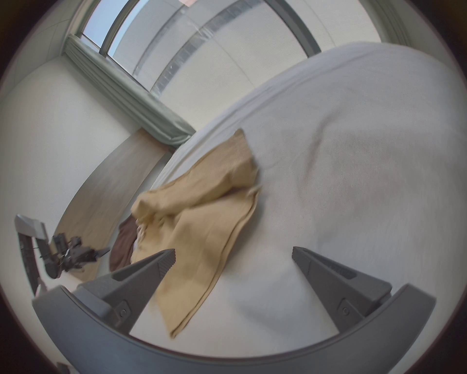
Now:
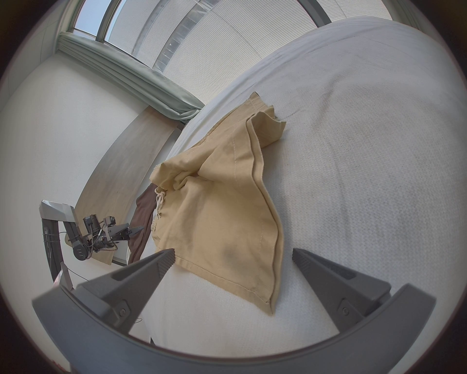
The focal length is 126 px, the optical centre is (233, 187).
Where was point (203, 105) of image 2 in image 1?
[194, 131]
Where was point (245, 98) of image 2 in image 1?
[230, 134]
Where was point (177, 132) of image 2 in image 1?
[167, 156]
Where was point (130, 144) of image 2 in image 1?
[119, 165]
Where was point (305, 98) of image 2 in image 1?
[289, 144]
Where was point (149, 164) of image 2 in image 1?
[137, 187]
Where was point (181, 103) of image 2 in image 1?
[174, 127]
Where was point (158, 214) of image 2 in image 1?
[138, 247]
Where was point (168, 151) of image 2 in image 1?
[155, 177]
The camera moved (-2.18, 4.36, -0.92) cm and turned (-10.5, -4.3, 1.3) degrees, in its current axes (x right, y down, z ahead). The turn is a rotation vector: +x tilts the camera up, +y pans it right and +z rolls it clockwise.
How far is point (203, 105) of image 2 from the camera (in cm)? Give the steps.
Same point in image 1: (194, 131)
Lens distortion: too large to triangulate
Depth by eye ~ 115.2 cm
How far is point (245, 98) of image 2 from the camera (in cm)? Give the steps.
Same point in image 1: (230, 134)
Lens distortion: too large to triangulate
Depth by eye ~ 32.5 cm
